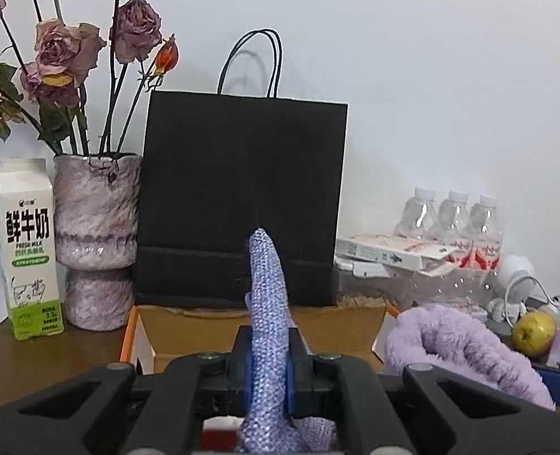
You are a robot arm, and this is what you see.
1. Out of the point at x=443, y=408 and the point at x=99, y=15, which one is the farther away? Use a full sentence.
Of the point at x=443, y=408 and the point at x=99, y=15, the one farther from the camera is the point at x=99, y=15.
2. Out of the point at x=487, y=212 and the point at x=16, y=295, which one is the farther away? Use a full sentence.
Of the point at x=487, y=212 and the point at x=16, y=295, the one farther from the camera is the point at x=487, y=212.
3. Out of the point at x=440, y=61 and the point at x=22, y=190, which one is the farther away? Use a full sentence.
Of the point at x=440, y=61 and the point at x=22, y=190, the one farther from the camera is the point at x=440, y=61.
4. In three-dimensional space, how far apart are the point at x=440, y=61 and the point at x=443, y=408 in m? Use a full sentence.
Between the point at x=440, y=61 and the point at x=443, y=408, the distance is 0.656 m.
